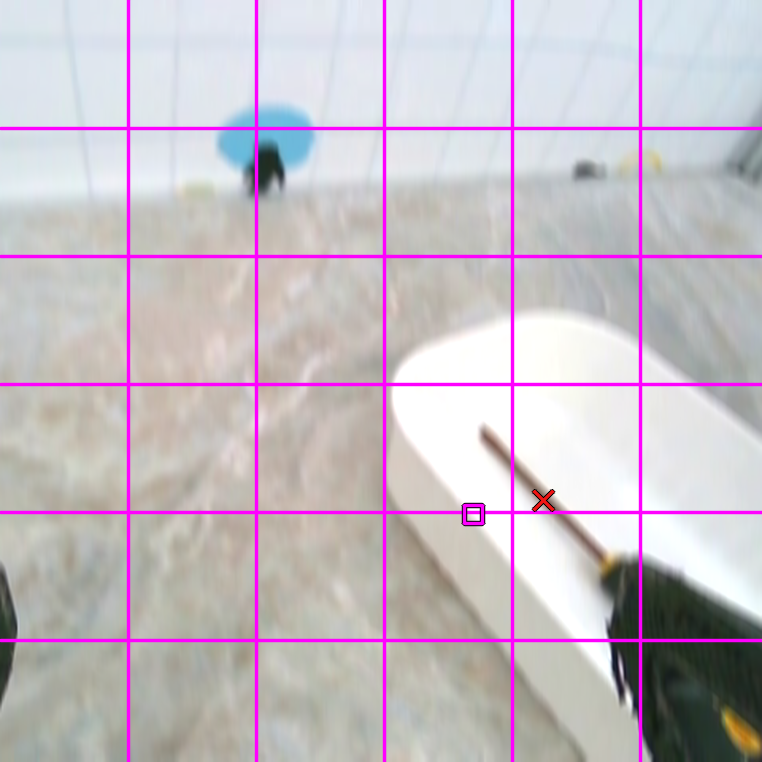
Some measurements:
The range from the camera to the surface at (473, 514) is 24.5 centimeters.
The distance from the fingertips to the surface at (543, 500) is 26.5 centimeters.
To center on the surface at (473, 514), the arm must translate right.
